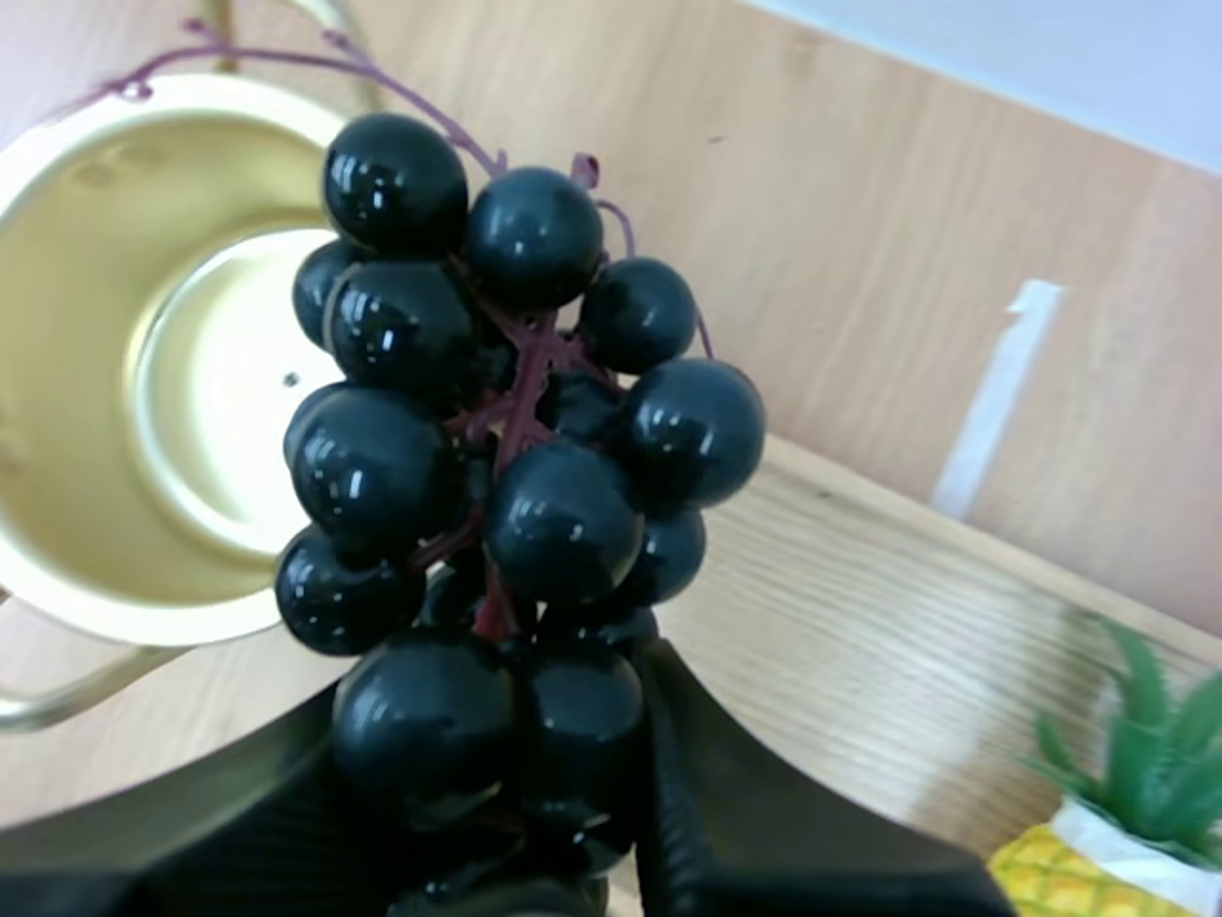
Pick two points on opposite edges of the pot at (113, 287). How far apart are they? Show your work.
Physical span ≈ 16.8 cm
Edge pixels: (172, 77), (172, 656)
Span in pixels = 656 − 77 = 579 px
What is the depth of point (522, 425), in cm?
10.2
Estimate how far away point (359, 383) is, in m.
0.096
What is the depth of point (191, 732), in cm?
27.8
